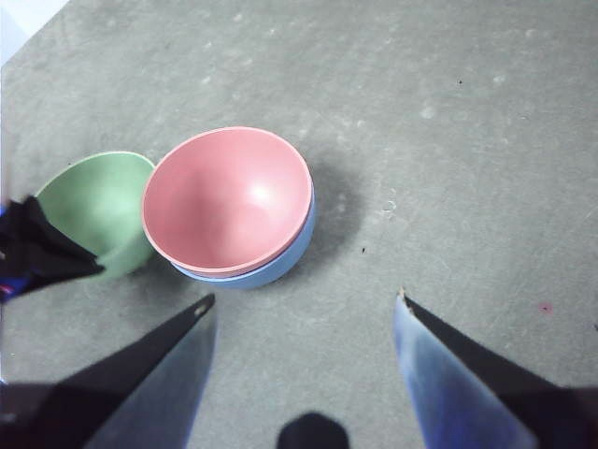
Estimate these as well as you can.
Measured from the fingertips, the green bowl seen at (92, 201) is 41.0 centimeters away.
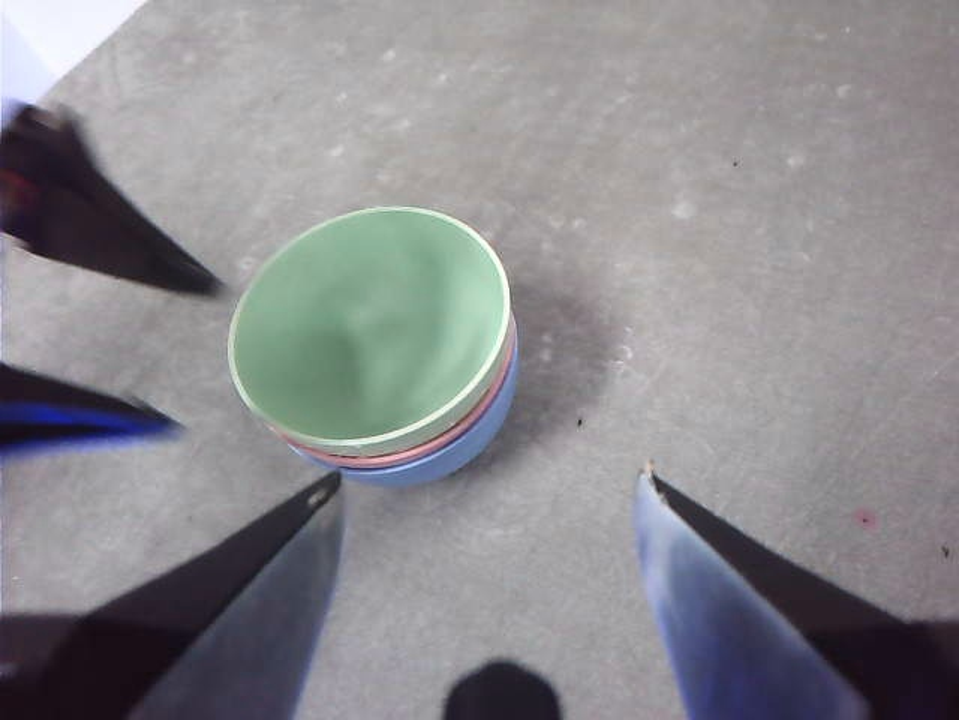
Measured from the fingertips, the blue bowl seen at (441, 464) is 22.6 centimeters away.
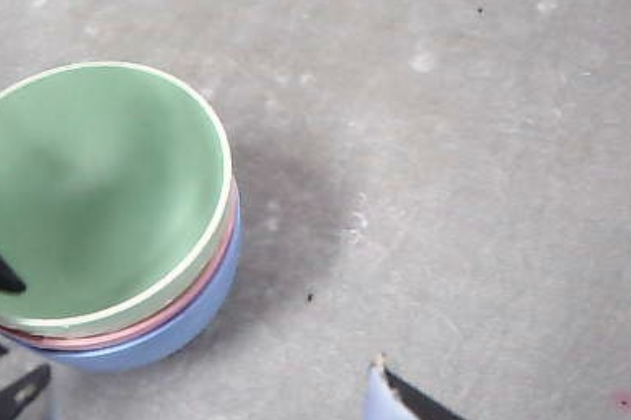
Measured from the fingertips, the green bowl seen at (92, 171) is 29.3 centimeters away.
